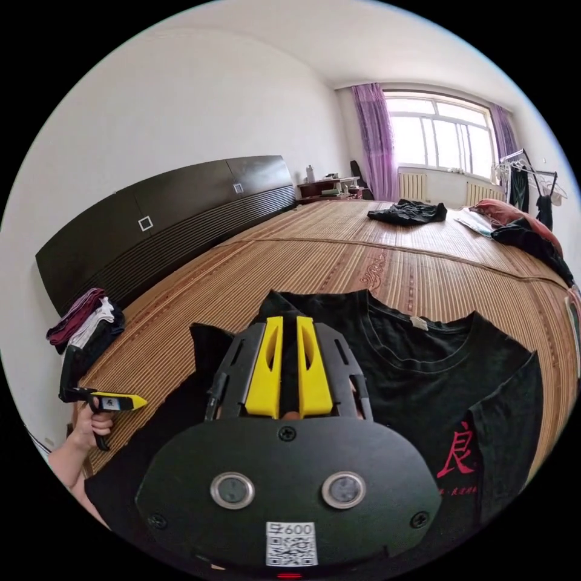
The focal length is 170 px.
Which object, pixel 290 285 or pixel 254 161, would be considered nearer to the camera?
pixel 290 285

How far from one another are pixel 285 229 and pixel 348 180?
1639 mm

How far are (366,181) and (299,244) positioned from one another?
385.0cm

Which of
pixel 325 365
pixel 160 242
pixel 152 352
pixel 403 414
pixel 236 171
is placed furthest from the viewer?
pixel 236 171

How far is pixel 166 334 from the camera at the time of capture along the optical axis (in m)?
0.434

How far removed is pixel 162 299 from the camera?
62.4 cm

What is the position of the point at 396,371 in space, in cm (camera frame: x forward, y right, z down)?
(23.1, 17.9, 12.2)

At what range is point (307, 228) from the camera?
2.956ft

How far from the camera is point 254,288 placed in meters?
0.524

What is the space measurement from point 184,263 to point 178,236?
0.651 ft

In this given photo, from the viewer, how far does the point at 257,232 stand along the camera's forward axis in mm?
1082

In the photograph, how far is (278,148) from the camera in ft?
5.131

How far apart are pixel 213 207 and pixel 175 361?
1.227 meters

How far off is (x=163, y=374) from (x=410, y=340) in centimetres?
54.1

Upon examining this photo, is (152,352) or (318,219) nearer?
(152,352)

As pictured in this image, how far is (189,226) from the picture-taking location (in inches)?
41.95

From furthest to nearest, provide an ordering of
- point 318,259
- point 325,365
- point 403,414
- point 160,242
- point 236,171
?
point 236,171 > point 160,242 > point 318,259 > point 403,414 > point 325,365

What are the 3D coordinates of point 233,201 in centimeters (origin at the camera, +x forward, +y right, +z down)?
(128.7, -45.9, -81.3)

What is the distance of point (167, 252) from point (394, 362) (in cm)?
132.5

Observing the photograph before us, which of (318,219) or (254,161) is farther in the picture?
(254,161)

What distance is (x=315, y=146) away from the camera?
2.052m

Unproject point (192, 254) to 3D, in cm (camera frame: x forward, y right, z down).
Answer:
(112.7, -70.7, -31.4)

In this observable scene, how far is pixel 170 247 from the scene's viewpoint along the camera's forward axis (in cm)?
99.9
